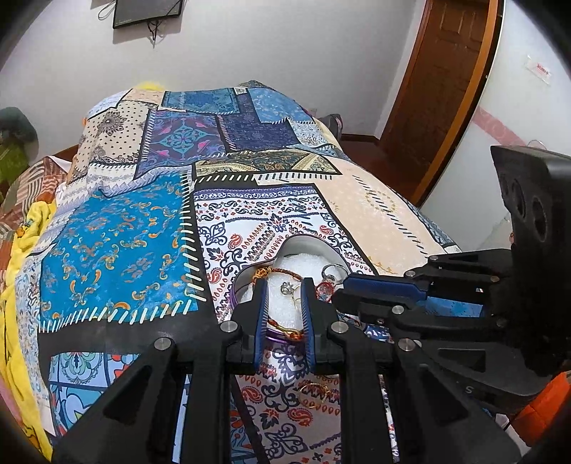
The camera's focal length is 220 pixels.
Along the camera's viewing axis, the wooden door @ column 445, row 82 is 110 cm out.
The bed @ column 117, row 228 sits 19 cm from the camera.
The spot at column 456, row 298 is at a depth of 11 cm.
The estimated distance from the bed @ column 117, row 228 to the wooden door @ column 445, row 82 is 210 cm.
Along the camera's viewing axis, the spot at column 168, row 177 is 30 cm out.
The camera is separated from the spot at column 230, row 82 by 115 cm.
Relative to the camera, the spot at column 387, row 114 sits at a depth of 181 cm.
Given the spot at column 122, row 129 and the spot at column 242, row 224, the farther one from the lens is the spot at column 122, row 129.
